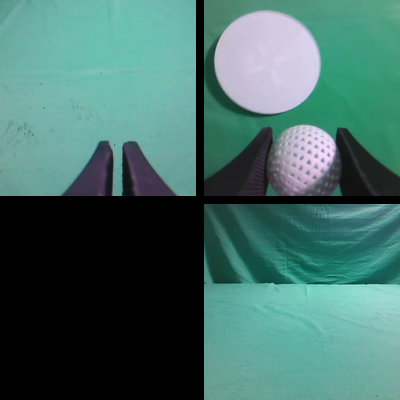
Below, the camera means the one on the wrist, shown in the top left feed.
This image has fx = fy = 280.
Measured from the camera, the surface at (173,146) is 28.4 cm away.
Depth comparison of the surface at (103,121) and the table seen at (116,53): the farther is the table seen at (116,53).
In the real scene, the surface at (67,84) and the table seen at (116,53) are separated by 9.3 cm, point to point.
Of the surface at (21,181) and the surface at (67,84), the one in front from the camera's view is the surface at (21,181).
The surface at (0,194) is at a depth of 28.5 cm.
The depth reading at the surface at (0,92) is 41.0 cm.
